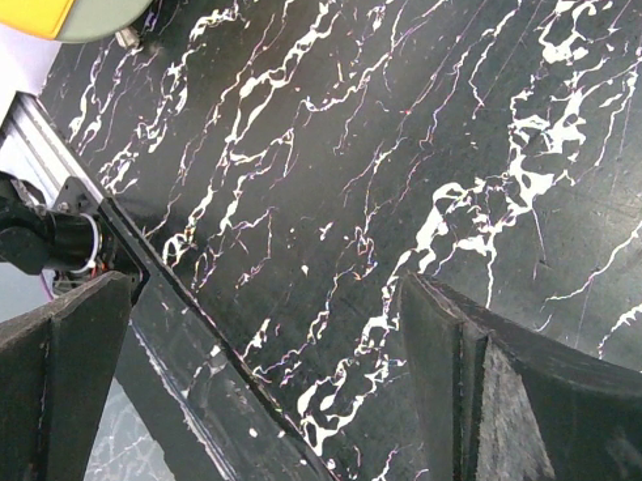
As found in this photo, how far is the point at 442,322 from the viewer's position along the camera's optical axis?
0.113 metres

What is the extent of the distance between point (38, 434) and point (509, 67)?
33.3 cm

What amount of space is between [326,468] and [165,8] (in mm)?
481

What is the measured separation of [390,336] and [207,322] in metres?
0.181

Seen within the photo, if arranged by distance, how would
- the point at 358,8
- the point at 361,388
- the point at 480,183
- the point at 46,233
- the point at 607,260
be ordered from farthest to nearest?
the point at 46,233, the point at 358,8, the point at 361,388, the point at 480,183, the point at 607,260

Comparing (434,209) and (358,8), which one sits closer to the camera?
(434,209)

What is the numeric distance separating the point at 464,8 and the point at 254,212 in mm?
224

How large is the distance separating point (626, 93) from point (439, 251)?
0.460 feet

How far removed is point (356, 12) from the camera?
0.403 m

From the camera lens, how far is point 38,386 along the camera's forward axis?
0.295 ft

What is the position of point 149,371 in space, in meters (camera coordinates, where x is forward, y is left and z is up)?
(0.488, 0.165, -0.126)

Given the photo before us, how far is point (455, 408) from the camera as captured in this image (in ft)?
0.349

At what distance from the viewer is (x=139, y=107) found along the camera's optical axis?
54.6cm

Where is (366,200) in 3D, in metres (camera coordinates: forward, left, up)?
(0.380, -0.033, 0.029)

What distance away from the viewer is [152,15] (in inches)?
21.79

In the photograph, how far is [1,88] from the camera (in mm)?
680

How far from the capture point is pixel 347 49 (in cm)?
40.5

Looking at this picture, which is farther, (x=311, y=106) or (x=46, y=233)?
(x=46, y=233)

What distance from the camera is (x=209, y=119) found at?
0.482 meters

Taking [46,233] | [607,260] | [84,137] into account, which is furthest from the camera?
[84,137]

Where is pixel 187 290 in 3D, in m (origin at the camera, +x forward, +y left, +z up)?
(0.474, 0.124, -0.047)

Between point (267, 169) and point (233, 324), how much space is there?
13.5cm

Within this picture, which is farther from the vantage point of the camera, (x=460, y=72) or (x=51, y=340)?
(x=460, y=72)
